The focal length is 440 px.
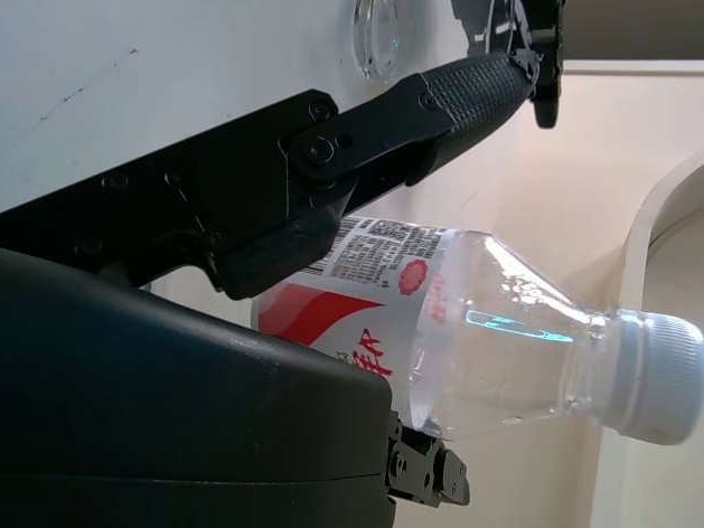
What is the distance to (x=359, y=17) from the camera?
268mm

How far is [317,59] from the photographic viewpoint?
24.7cm

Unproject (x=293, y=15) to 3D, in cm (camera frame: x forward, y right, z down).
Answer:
(22.2, -2.9, -12.6)

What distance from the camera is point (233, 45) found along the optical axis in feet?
0.627

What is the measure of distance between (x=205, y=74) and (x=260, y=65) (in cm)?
3.6

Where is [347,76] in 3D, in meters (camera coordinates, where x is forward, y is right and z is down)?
(0.277, -0.003, -0.118)

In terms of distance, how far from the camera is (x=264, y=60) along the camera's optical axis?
8.27 inches

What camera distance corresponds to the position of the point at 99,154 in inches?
5.87

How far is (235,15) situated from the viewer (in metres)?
0.188

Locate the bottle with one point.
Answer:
(465, 332)

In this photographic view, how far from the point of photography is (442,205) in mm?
534

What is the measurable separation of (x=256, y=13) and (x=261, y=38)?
0.010 metres

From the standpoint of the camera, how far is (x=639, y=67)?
3.255ft

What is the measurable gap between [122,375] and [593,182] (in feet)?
3.266
